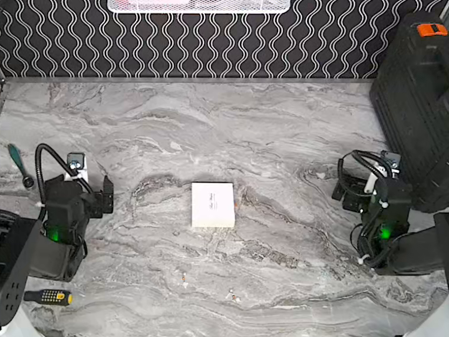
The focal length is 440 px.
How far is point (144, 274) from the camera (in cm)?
89.0
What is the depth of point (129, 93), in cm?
120.5
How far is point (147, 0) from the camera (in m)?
0.916
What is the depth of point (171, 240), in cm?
93.7
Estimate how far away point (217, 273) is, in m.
0.891
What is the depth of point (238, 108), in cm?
117.3
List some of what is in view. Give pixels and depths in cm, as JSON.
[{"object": "white jewelry box sleeve", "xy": [213, 204], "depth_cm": 94.8}, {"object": "green handled screwdriver", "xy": [28, 181], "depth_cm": 100.7}, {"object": "yellow black screwdriver", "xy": [28, 295], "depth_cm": 83.7}, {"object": "black plastic tool case", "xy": [423, 102], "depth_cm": 91.6}]
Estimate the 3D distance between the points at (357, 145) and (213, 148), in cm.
36.0
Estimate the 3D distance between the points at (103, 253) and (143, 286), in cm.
11.1
